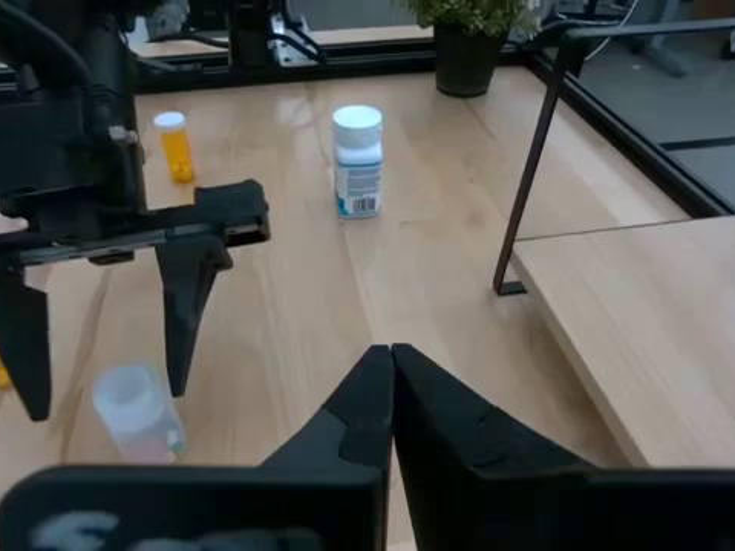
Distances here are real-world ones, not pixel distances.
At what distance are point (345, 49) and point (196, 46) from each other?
0.227 m

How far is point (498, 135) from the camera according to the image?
0.541 metres

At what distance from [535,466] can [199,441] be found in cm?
25.7

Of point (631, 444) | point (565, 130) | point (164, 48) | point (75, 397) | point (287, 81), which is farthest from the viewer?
point (164, 48)

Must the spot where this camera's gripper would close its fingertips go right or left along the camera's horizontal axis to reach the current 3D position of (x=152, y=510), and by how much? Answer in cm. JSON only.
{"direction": "left", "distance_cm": 2.0}

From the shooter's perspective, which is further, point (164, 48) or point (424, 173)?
point (164, 48)

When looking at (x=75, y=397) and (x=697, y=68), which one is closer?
(x=75, y=397)

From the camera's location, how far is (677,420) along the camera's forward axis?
0.809 feet

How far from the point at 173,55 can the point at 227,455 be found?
561 millimetres

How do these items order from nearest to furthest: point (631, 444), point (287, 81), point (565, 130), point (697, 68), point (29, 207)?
point (29, 207) → point (631, 444) → point (565, 130) → point (287, 81) → point (697, 68)

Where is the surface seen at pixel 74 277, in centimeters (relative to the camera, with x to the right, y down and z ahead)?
(-22.6, 0.2, 36.8)

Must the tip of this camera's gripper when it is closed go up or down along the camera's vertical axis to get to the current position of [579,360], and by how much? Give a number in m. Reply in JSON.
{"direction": "down", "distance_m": 0.027}

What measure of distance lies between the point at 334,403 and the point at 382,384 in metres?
0.011

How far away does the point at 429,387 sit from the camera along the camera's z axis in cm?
8.2

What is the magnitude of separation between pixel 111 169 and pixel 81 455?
16.6 centimetres

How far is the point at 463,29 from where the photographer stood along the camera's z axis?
52.8 centimetres

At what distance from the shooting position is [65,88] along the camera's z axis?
219 mm

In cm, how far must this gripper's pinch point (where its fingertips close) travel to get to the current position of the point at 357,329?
23.1

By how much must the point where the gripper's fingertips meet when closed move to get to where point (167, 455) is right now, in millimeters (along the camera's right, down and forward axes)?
(-112, 78, 150)

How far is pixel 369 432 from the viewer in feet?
0.216

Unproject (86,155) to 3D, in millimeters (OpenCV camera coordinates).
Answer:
(-110, -47, 187)

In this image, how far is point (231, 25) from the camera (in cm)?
58.7

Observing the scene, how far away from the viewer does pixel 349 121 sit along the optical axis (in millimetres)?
383

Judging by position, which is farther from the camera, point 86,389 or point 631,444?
point 86,389

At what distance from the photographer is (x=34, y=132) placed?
0.579 ft

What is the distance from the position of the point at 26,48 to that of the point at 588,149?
19.39 inches

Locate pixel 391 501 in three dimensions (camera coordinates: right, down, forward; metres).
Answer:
(0.012, 0.117, 0.257)
